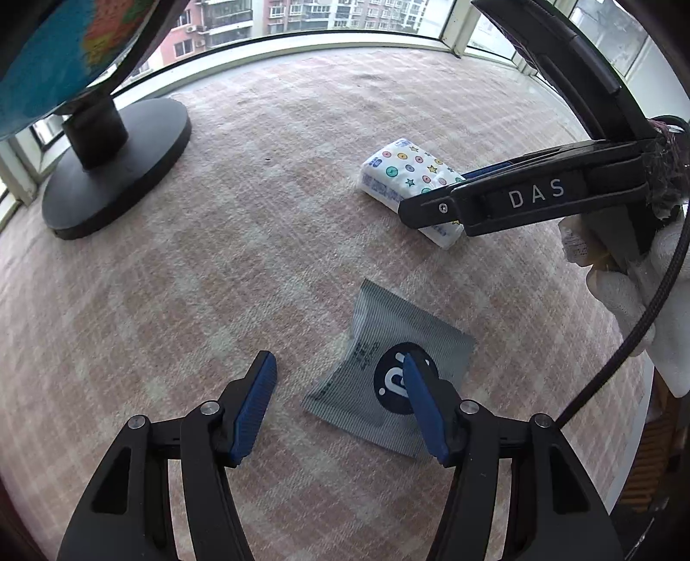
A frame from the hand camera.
Q1. Say how much deeper the surface at [326, 110] sits than the surface at [540, 398]. Answer in centimetres. Roughly is fine. Answer in a sentence.
A1. The camera's distance to the surface at [326, 110] is greater than its distance to the surface at [540, 398] by 8cm.

Q2. Find out if the surface at [232, 452] is farther than 2cm from the camera
A2. yes

Q3. So which is further, the grey sachet near [388, 367] or the surface at [295, 203]? Answer in a sentence.
A3. Seen from the camera, of the grey sachet near [388, 367] and the surface at [295, 203] the further one is the surface at [295, 203].

Q4. Give the depth of the surface at [263, 288] relative to the camera. Answer in centimetres. Roughly is fine. Answer in a sentence.
A4. The depth of the surface at [263, 288] is 14cm.

